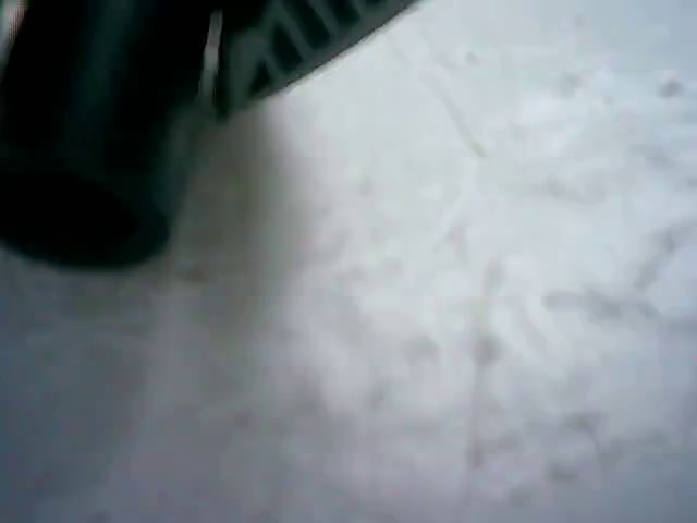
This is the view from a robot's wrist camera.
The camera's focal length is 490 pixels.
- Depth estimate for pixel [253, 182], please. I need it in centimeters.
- 11.8 centimeters
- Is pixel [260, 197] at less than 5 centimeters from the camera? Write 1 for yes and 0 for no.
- 0
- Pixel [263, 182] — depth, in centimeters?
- 11.8 centimeters
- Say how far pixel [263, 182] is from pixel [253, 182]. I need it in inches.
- 0.1 inches
